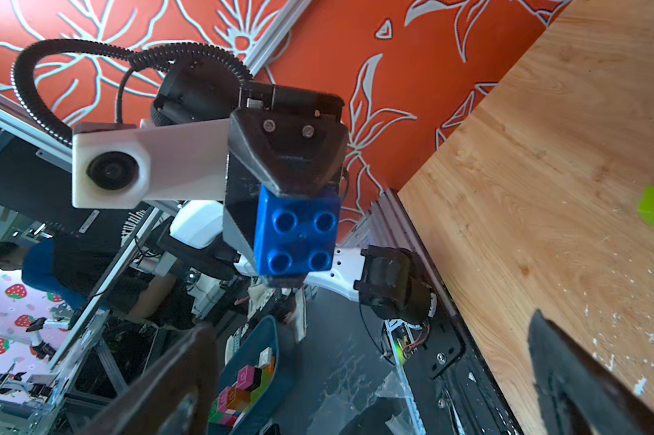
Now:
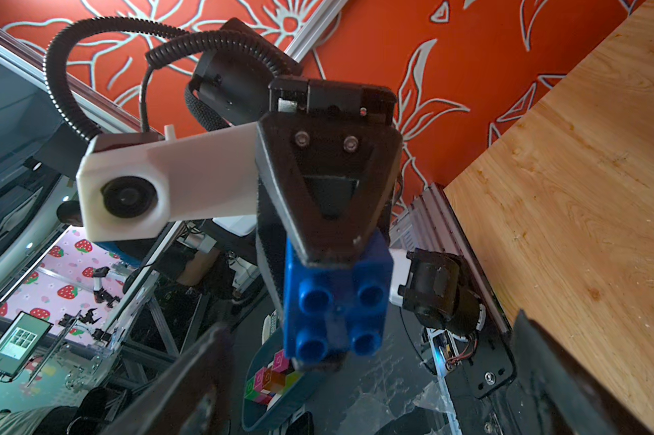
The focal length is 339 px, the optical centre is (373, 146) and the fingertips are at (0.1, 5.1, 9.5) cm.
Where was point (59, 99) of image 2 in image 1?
[30, 104]
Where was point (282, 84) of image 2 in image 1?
[251, 86]
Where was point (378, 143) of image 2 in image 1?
[330, 130]
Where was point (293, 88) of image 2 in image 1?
[260, 90]
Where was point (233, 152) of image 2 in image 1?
[209, 137]
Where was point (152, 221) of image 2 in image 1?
[133, 193]
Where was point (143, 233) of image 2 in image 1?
[124, 204]
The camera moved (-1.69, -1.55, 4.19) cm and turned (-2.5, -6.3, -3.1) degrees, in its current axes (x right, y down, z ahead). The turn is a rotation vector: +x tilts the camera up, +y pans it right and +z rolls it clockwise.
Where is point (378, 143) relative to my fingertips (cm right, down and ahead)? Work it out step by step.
Same point in image 1: (330, 130)
Lens distortion: small
With the camera's turn undone = (330, 130) rotated by (2.5, 6.3, 3.1) degrees = (369, 114)
Disparity in y = 114 - 143 = -29 px
Pixels from centre = 114 - 146 = -32 px
Depth = (focal length * move down - pixels from centre * move ahead) / disparity = (339 * (-1.55) - (-32) * 4.19) / (-29) = (-525.45 - (-134.08)) / (-29) = -391.37 / (-29) = 13.5 cm
Right of the camera = (x - centre x) * depth / focal length = (378 - 373) * 13.5 / 339 = 0.2 cm
Down from the camera = (y - centre y) * depth / focal length = (143 - 146) * 13.5 / 339 = -0.1 cm
Offset = (right, down, depth) - fingertips = (0.2, -0.1, 13.5) - (0.1, 5.1, 9.5) = (0.1, -5.2, 4.0) cm
Would the fingertips close on that exact spot? no
